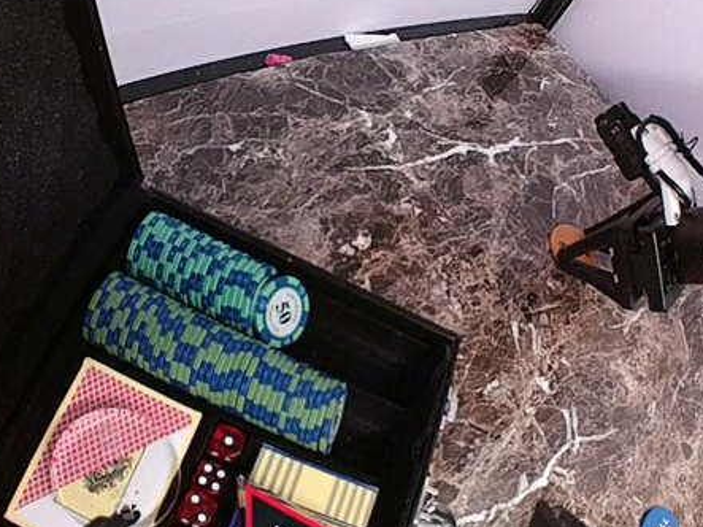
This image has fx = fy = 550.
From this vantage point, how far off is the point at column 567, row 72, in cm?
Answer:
60.7 centimeters.
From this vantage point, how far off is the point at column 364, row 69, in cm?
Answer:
46.3 centimeters.
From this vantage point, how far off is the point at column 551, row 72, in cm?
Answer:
59.0 centimeters.
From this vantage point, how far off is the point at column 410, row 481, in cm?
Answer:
26.4 centimeters.
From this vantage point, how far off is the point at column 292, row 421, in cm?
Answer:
25.5 centimeters.
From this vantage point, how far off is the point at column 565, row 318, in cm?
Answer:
40.6 centimeters.
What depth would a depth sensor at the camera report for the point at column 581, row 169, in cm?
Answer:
51.2 centimeters.
